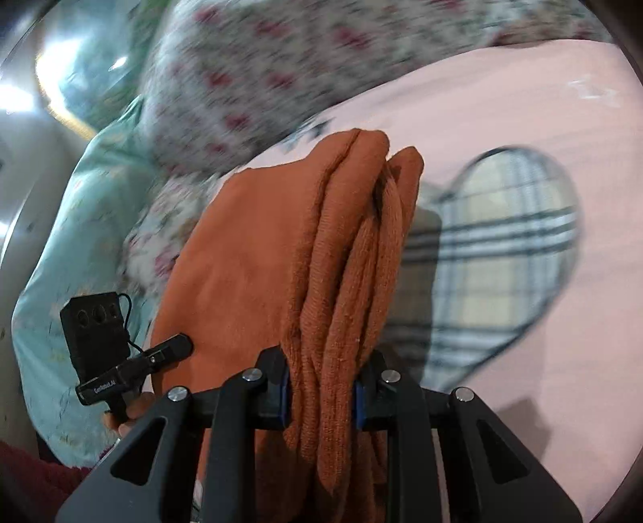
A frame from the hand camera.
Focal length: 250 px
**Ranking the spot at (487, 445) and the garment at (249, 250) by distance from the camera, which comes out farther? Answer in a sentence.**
Between the garment at (249, 250) and the spot at (487, 445), the one that lies farther from the camera is the garment at (249, 250).

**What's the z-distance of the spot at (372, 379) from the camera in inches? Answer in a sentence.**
The spot at (372, 379) has a depth from the camera of 3.2 inches.

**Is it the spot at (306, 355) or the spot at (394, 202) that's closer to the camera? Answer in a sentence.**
Measured from the camera, the closer of the spot at (306, 355) and the spot at (394, 202) is the spot at (306, 355).

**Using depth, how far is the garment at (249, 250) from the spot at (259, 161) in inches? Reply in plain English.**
Straight-line distance, the garment at (249, 250) to the spot at (259, 161): 14.0 inches.

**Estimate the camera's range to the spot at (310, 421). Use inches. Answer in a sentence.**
The picture puts the spot at (310, 421) at a depth of 3.2 inches.

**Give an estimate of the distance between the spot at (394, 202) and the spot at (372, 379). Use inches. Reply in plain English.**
Straight-line distance, the spot at (394, 202) to the spot at (372, 379): 3.2 inches.

